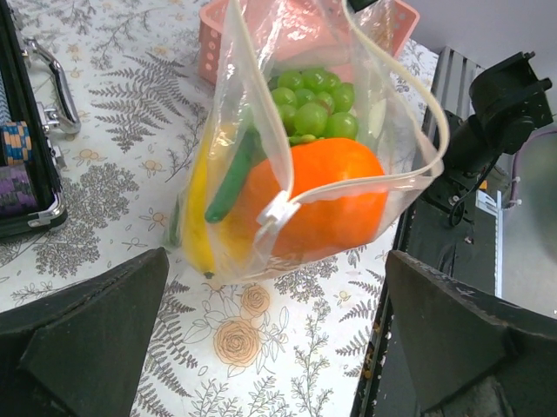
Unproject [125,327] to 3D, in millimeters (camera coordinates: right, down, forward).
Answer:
(-44, 34, 108)

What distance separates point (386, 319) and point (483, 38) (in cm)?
60.2

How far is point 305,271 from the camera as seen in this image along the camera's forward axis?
1.215 feet

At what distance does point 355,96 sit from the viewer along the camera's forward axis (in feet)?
0.702

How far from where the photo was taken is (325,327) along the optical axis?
0.346 metres

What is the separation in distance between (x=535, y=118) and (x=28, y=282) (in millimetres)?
525

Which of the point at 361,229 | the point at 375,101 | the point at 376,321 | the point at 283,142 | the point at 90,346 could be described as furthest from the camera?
the point at 376,321

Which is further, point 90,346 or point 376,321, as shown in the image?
point 376,321

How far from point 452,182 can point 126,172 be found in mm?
400

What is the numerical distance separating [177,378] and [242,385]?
0.168 feet

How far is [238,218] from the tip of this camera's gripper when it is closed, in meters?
0.050

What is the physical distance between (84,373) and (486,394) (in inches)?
3.47

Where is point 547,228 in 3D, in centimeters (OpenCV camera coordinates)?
(38.5, 2.9, 52.8)

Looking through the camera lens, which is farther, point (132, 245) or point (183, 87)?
point (183, 87)

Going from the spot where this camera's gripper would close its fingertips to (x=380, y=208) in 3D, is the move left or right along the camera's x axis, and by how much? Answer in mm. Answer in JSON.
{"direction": "right", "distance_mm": 52}

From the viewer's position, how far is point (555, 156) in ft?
2.085

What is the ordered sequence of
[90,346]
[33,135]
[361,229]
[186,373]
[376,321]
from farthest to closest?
[376,321], [33,135], [186,373], [361,229], [90,346]

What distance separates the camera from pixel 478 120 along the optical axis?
0.460 m

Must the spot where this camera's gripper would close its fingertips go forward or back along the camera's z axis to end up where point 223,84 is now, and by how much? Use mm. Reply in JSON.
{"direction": "forward", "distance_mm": 28}

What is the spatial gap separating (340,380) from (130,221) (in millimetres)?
235

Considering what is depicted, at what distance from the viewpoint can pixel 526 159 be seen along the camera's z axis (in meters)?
0.604

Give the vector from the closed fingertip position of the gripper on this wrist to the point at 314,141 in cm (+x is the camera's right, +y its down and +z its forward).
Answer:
(2.0, -5.5, 4.6)

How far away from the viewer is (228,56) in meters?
0.173

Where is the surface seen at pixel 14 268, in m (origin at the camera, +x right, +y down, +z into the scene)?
(-0.206, 0.047, 0.290)

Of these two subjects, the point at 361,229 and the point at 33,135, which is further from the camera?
the point at 33,135

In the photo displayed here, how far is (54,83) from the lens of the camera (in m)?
0.390

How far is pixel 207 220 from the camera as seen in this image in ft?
0.661
